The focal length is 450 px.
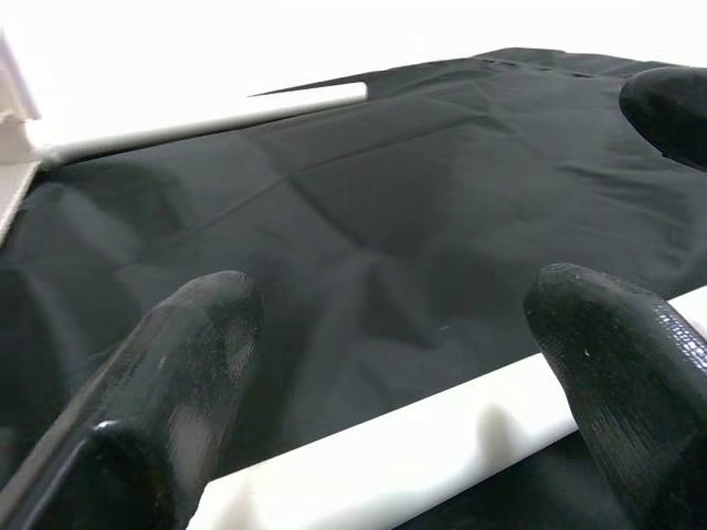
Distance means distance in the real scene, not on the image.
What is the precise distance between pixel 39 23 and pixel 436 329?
21.04 inches

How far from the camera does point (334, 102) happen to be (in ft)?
1.779

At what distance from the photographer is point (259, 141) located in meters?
0.448

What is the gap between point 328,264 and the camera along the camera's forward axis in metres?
0.250

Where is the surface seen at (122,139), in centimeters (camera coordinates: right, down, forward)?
(-24.9, -13.1, 47.1)

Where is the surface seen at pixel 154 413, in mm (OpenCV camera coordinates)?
(-26, 19, 57)

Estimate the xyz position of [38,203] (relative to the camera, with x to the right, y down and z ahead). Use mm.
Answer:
(-258, -49, 360)

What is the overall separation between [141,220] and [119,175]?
11.5 cm

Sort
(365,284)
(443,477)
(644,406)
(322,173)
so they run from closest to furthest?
(644,406)
(443,477)
(365,284)
(322,173)

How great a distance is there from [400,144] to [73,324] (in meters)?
0.302

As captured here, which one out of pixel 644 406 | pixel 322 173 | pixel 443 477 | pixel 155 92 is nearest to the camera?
pixel 644 406

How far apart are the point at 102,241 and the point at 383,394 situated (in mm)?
227

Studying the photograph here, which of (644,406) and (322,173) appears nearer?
(644,406)

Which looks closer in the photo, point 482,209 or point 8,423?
point 8,423

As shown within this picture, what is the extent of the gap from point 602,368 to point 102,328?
0.219 meters

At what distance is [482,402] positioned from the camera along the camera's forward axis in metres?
0.151

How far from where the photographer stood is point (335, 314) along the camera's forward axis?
21.2 cm

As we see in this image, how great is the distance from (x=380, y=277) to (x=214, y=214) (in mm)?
144

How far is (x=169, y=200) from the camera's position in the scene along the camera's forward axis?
1.126ft

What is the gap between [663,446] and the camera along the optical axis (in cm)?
6.1

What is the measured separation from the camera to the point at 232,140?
457mm

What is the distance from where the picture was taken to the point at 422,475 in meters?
0.133

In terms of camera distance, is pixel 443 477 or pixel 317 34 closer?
pixel 443 477
